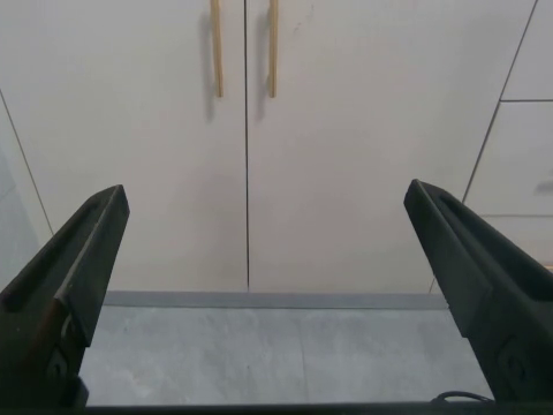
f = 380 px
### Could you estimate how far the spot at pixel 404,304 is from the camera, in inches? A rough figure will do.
39

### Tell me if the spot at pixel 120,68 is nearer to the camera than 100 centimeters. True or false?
true

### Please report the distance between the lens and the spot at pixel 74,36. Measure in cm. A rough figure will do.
54

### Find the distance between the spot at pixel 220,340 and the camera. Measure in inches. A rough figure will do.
36

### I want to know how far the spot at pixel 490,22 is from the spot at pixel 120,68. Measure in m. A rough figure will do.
0.55

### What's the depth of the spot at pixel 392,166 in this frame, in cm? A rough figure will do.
70

